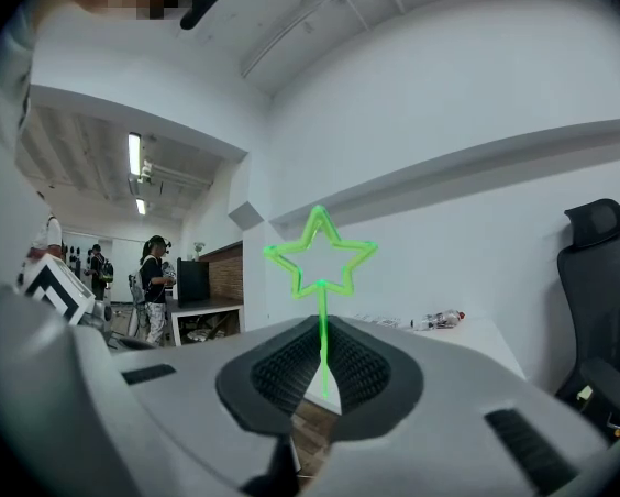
Operator: How far is the bright green star stick at [322, 257] from where the picture was taken, in m? If it isn't there, say "unknown".
Robot: 1.12 metres
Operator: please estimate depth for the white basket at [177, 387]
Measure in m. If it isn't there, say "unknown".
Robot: unknown
